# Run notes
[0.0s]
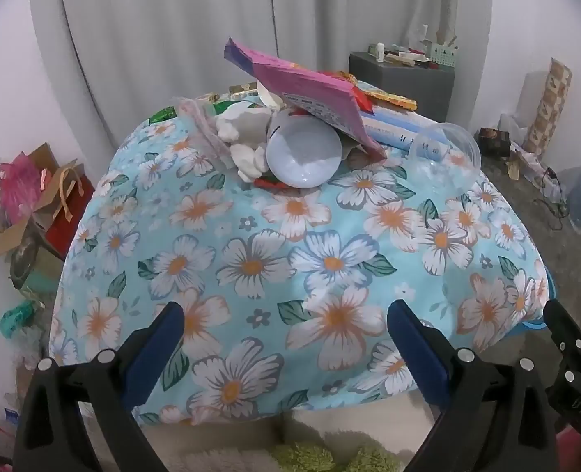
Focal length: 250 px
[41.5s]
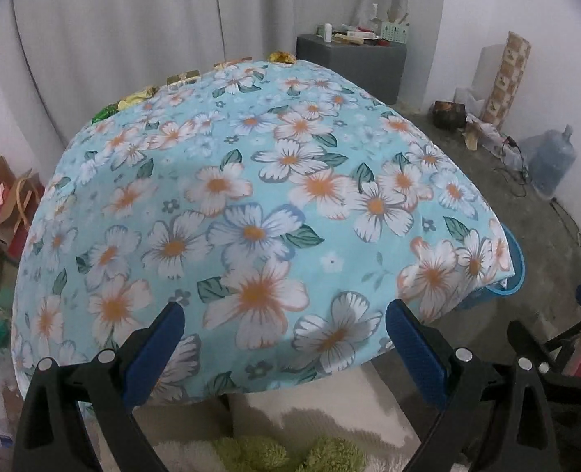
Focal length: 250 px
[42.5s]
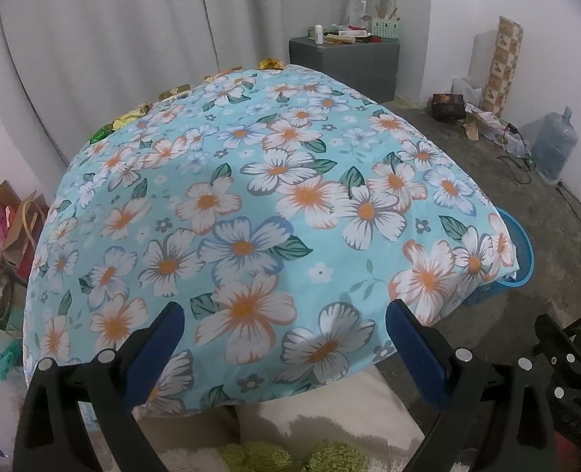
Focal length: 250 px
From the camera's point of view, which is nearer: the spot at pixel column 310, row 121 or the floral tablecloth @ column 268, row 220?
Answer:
floral tablecloth @ column 268, row 220
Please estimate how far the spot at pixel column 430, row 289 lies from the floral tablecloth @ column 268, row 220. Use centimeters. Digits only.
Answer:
15.2
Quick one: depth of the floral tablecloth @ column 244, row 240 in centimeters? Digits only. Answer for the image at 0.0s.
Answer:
23.5
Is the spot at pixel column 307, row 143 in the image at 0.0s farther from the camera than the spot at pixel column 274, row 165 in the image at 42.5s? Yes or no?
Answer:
no
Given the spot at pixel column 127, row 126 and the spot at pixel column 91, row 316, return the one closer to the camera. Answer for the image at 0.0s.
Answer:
spot at pixel column 91, row 316
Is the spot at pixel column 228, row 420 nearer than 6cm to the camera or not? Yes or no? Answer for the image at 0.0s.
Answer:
no
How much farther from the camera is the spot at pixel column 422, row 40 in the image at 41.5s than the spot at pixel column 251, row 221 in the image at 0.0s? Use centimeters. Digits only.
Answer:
75.0
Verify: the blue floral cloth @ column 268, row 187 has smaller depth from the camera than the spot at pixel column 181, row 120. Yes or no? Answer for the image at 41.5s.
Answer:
yes
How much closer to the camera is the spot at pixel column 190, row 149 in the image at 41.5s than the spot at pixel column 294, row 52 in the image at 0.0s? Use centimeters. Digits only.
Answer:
67.0
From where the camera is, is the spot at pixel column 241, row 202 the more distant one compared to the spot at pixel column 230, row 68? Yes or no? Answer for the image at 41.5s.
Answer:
no
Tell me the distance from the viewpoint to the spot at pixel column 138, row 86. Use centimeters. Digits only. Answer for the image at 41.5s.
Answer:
81.6
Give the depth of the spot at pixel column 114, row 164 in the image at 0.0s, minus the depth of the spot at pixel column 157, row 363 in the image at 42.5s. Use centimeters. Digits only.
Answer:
29.0
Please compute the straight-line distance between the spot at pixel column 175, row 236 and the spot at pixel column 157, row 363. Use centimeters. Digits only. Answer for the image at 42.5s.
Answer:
16.7
